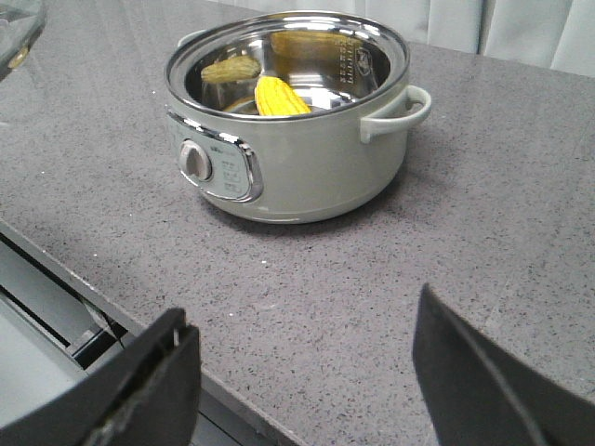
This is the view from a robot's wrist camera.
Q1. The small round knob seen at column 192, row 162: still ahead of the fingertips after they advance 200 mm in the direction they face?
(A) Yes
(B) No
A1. A

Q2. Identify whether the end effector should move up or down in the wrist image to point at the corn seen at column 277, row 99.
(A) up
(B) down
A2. A

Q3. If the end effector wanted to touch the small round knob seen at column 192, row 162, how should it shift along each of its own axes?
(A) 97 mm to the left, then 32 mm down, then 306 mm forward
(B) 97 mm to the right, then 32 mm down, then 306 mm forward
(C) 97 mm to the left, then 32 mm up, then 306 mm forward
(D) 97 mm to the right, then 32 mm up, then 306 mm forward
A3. A

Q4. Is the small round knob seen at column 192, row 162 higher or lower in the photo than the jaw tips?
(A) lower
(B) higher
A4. B

